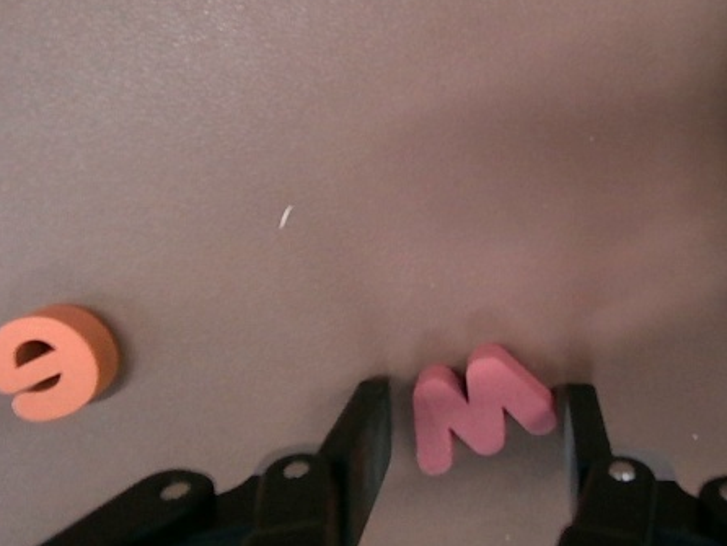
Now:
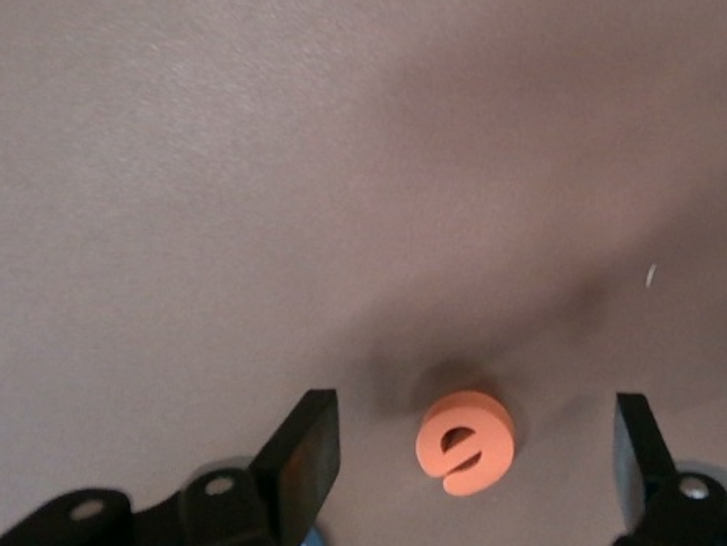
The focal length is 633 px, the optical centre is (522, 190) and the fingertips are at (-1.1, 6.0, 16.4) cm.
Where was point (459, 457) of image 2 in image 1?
[34, 375]
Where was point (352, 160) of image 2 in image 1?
out of view
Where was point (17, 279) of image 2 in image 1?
out of view
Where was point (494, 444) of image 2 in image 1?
[77, 368]
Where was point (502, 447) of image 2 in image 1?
[85, 374]
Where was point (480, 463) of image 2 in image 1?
[57, 387]
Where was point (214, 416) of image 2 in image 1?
out of view
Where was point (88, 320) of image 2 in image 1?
out of view
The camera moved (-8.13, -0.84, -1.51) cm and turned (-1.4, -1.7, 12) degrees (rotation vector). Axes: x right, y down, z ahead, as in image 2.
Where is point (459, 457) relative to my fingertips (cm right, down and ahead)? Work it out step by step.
In image 1: (34, 375)
Lens distortion: small
Corrected for the turn = (34, 375) rotated by (1.4, 1.7, -12) degrees = (113, 447)
Disparity in x = 113 - 459 = -346 px
Pixels from centre = 113 - 522 = -409 px
Depth = (focal length · move right - pixels from centre · move ahead) / disparity = (633 · (-8.13) - (-409) · (-1.51)) / (-346) = (-5146.29 - 617.59) / (-346) = -5763.88 / (-346) = 16.7 cm
Right of the camera = (x - centre x) · depth / focal length = (459 - 522) · 16.7 / 633 = -1.7 cm
Down from the camera = (y - centre y) · depth / focal length = (457 - 190) · 16.7 / 633 = 7.0 cm
Offset = (right, down, depth) - fingertips = (-1.7, 7.0, 16.7) - (-1.1, 6.0, 16.4) = (-0.6, 1.0, 0.3) cm
If I closed now, would that point be between the fingertips? maybe
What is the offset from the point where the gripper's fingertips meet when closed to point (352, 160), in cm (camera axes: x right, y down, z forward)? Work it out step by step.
In image 1: out of view, so can't triangulate
Depth by eye ≈ 15.5 cm
Right of the camera = (x - centre x) · depth / focal length = (352 - 522) · 15.5 / 633 = -4.2 cm
Down from the camera = (y - centre y) · depth / focal length = (160 - 190) · 15.5 / 633 = -0.7 cm
Offset = (right, down, depth) - fingertips = (-4.2, -0.7, 15.5) - (-1.1, 6.0, 16.4) = (-3.1, -6.7, -0.9) cm
If I closed now, would that point be between the fingertips? no
